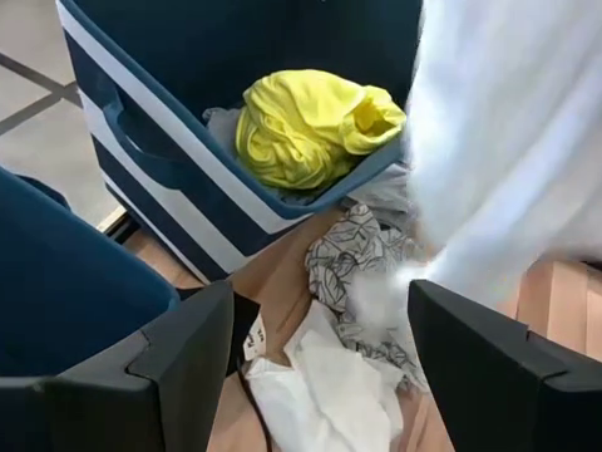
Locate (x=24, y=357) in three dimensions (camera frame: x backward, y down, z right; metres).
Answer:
(-0.371, 0.124, -0.261)

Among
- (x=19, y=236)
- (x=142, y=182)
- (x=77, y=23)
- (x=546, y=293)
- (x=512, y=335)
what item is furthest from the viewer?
(x=546, y=293)

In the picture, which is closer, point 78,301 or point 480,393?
point 480,393

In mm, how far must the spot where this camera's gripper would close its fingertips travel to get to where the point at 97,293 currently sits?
197

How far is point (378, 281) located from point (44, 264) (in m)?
0.349

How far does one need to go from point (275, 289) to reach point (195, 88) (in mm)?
287

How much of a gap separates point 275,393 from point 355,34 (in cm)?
48.2

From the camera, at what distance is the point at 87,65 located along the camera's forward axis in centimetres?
33.4

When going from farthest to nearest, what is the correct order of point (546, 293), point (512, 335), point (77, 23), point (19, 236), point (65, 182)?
point (65, 182)
point (546, 293)
point (77, 23)
point (19, 236)
point (512, 335)

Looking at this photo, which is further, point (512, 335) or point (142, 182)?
point (142, 182)

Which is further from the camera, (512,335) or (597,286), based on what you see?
(597,286)

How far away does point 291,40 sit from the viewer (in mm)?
619

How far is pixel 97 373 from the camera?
0.195 ft

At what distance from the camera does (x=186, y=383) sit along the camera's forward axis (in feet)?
0.233

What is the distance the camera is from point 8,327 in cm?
34.4

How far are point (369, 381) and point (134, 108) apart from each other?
345 mm

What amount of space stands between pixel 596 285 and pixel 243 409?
0.565 meters

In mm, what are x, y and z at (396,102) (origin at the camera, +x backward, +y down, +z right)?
(-596, -180, 139)

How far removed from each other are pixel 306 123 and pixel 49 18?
8.757ft

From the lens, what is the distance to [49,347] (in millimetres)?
333

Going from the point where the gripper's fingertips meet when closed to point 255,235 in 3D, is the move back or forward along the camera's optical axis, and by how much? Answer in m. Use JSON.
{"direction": "forward", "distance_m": 0.221}

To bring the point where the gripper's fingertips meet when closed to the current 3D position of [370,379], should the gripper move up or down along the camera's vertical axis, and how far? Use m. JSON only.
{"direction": "down", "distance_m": 0.141}

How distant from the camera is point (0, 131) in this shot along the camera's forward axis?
176.4 centimetres

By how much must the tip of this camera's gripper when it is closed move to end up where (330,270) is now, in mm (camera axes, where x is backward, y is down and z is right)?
(-409, 37, 30)

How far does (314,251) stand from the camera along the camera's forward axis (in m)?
0.552

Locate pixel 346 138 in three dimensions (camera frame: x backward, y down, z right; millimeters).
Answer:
(-479, -102, 53)

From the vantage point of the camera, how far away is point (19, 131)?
1.786 m
